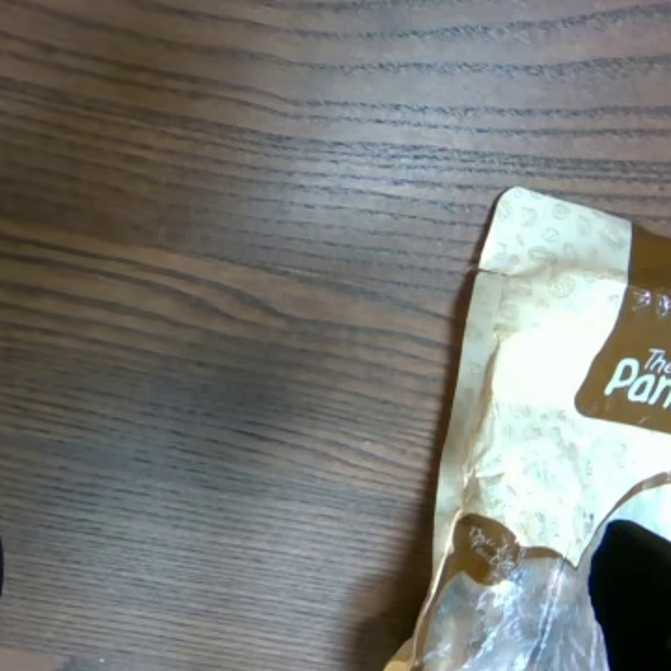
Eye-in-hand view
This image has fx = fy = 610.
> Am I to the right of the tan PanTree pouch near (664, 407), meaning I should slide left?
nope
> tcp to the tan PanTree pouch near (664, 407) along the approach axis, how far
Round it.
10 centimeters
